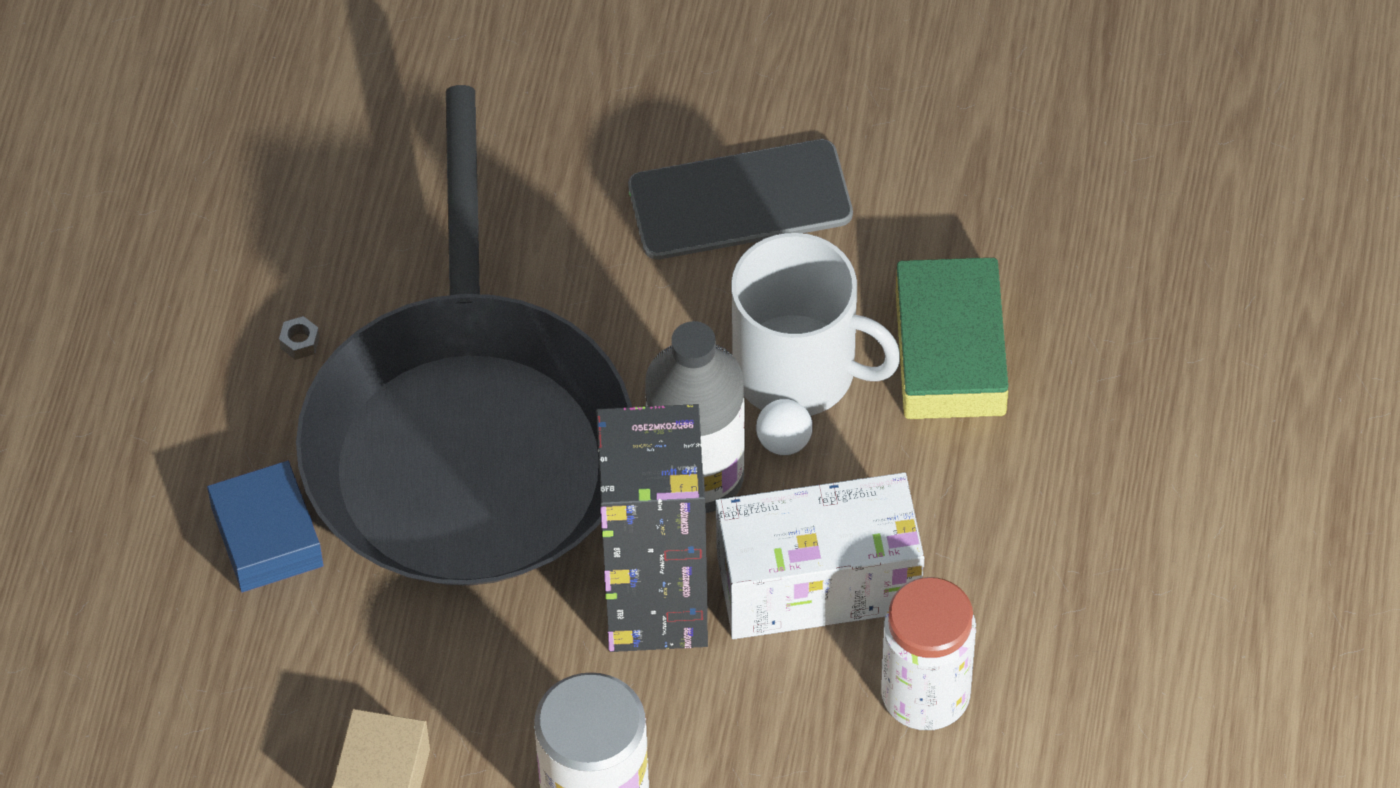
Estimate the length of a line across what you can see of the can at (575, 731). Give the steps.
True span ≈ 7.3 cm
Opposite edges: (535, 733), (645, 728)
Apparent span = √((645 − 535)² + (733 − 728)²) = 110 px
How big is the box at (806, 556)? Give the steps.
True span ≈ 13.9 cm
Opposite edges: (720, 570), (919, 540)
Apparent span = √((919 − 720)² + (570 − 540)²) = 201 px
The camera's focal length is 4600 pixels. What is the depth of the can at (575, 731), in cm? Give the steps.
Depth = focal length × true span / apparent span = 4600 × 7.3 / 110 = 305.3 cm
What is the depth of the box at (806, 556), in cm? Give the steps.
Depth = focal length × true span / apparent span = 4600 × 13.9 / 201 = 318.1 cm
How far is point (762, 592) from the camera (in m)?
3.164
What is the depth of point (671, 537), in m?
3.078
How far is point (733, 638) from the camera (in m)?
3.214
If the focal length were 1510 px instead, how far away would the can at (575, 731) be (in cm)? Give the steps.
Depth = focal length × true span / apparent span = 1510 × 7.3 / 110 = 100.2 cm
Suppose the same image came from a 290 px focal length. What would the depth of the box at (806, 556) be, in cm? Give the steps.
Depth = focal length × true span / apparent span = 290 × 13.9 / 201 = 20.1 cm
